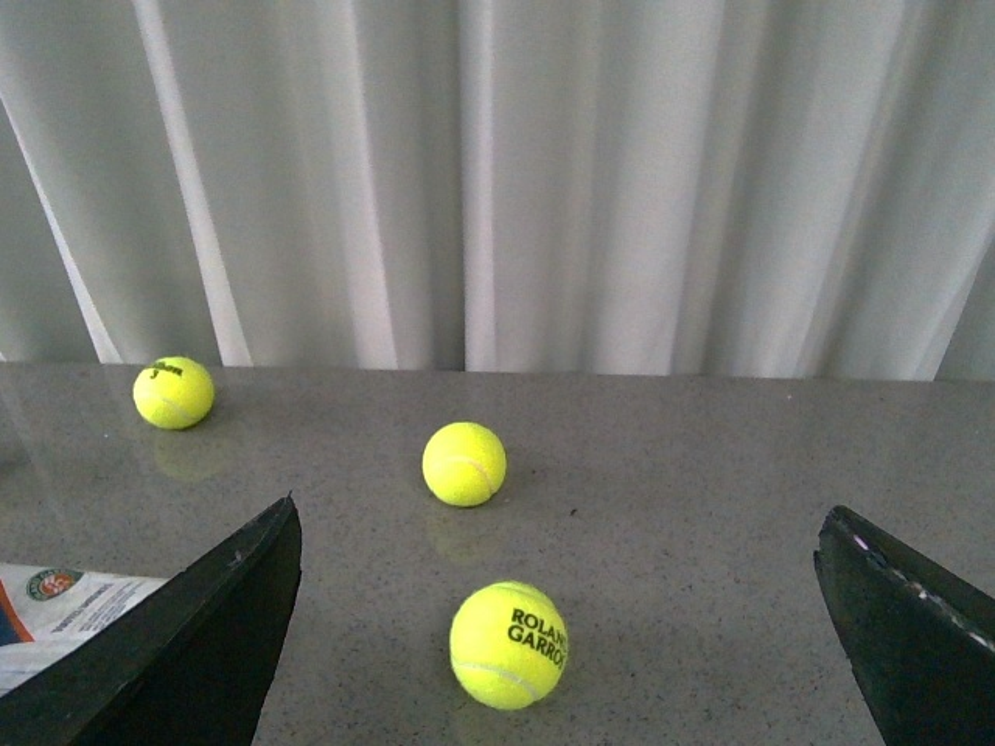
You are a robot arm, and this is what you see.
Input: What does the arm have to do, in the gripper's frame, to bring its fingertips to the ball at 509,644?
Output: left by 3 millimetres, then down by 220 millimetres, then forward by 141 millimetres
Input: the round logo relative to the jaws, all three axes please
Output: left by 288 millimetres, then down by 230 millimetres, then forward by 189 millimetres
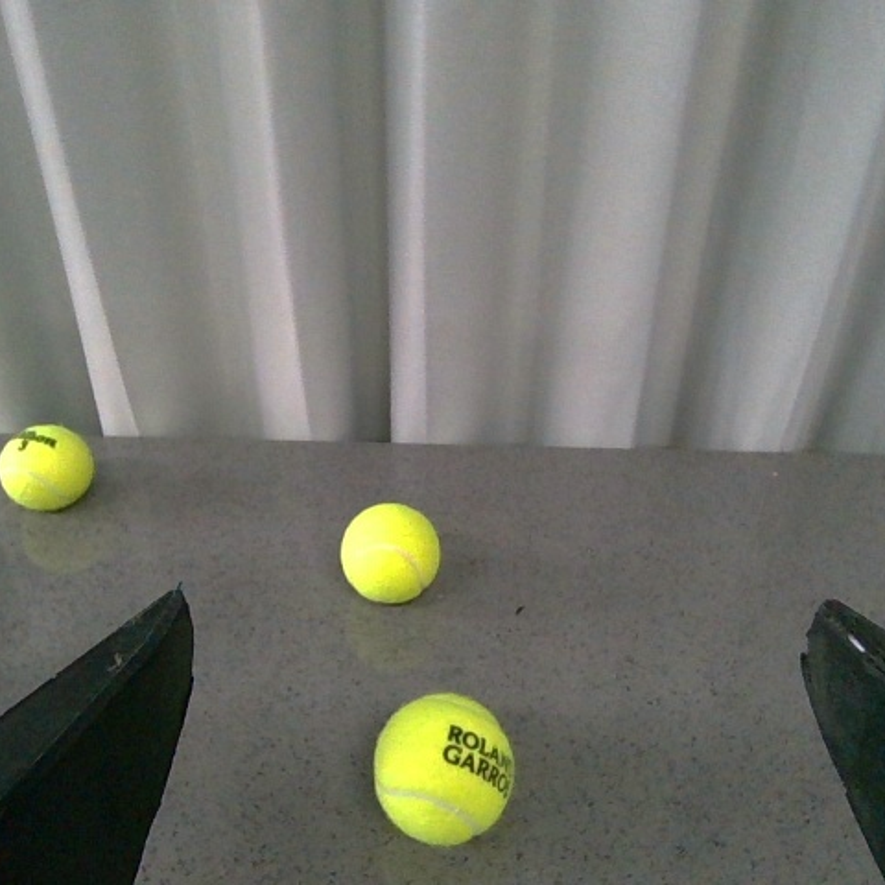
Input: What does the arm have to do, in the gripper's frame, to bring its fingertips to the ball at 445,766?
Output: left by 0 millimetres, then down by 220 millimetres, then forward by 140 millimetres
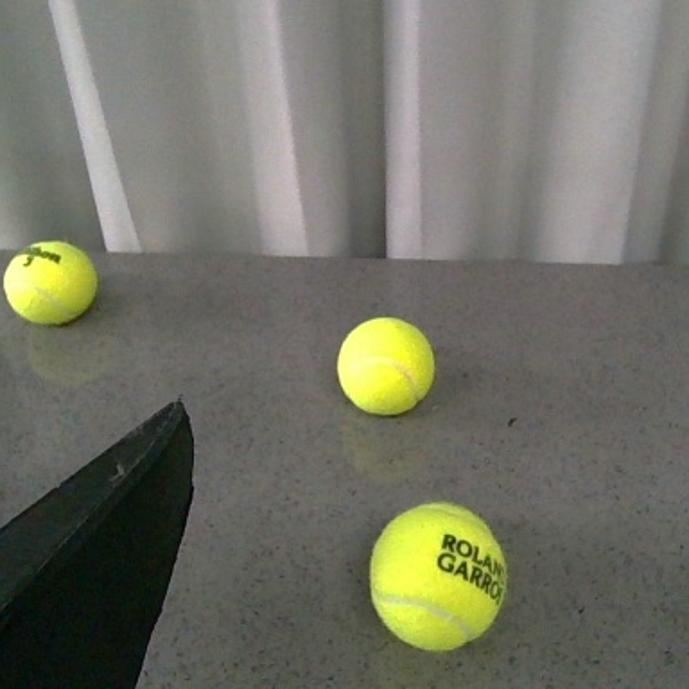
Input: What does the arm have to do, in the gripper's frame, to bring its fingertips to the ball at 438,573?
Output: left by 0 millimetres, then down by 219 millimetres, then forward by 139 millimetres
